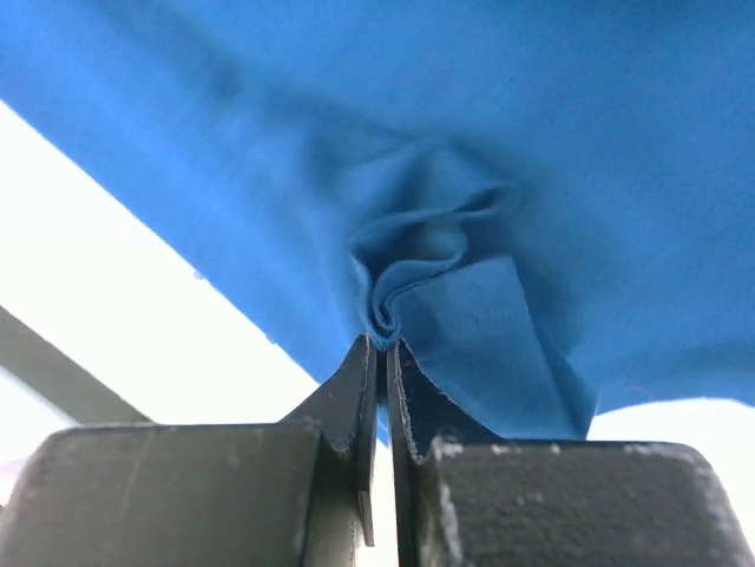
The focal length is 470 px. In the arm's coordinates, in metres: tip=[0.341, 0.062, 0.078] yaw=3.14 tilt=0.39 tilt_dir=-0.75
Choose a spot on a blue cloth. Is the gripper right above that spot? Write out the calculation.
Blue cloth: at (407, 285)
Going straight down, the gripper lands at: (403, 302)
Gap right in the picture ≈ 0.000 m
Gap up in the picture ≈ 0.003 m
Picture right, in the arm's axes = (cos(yaw), sin(yaw)) = (cos(3.14), sin(3.14)) = (-1.000, 0.002)
Picture up, in the arm's axes = (-sin(yaw), cos(yaw)) = (-0.002, -1.000)
Move = gap right * picture right + gap up * picture up = 0.000 * (-1.000, 0.002) + 0.003 * (-0.002, -1.000) = (0.000, -0.003) m
Goal = tip + move = (0.341, 0.062) + (0.000, -0.003) = (0.341, 0.059) m
Length of the move = sqrt(0.000^2 + (-0.003)^2) = 0.003 m
Lined up (within 0.02 m)? 0.003 < 0.02, so yes
